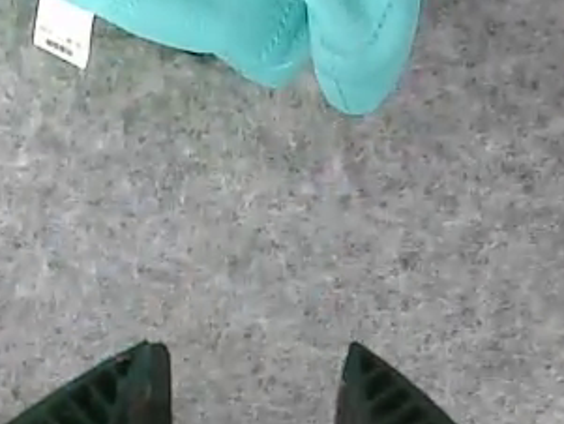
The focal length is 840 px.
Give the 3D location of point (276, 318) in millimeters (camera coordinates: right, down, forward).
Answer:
(-2, 30, 238)

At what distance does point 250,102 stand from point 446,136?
0.052m

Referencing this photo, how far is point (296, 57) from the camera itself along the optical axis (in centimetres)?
19.9

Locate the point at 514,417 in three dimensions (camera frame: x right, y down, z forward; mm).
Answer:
(69, 61, 254)

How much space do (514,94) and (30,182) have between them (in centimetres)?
12.8

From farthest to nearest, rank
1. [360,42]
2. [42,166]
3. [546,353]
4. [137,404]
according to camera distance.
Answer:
[546,353] → [42,166] → [360,42] → [137,404]

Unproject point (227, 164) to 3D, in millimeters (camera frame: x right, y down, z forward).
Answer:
(-14, -13, 222)

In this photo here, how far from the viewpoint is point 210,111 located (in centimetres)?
21.7

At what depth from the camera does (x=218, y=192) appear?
224 mm

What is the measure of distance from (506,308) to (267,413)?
75mm

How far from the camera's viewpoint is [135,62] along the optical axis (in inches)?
8.32

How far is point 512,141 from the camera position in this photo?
22.6 centimetres

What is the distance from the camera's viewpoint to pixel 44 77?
211 mm

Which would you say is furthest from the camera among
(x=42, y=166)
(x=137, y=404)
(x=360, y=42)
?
(x=42, y=166)

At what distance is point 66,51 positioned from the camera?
191 mm

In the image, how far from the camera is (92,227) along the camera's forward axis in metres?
0.225

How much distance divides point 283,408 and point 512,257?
78mm

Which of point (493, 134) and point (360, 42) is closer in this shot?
point (360, 42)

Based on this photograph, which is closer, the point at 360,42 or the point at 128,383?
the point at 128,383

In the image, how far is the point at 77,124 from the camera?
21.5 centimetres

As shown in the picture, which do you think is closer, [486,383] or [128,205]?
[128,205]

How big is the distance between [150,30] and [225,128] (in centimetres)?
4.0
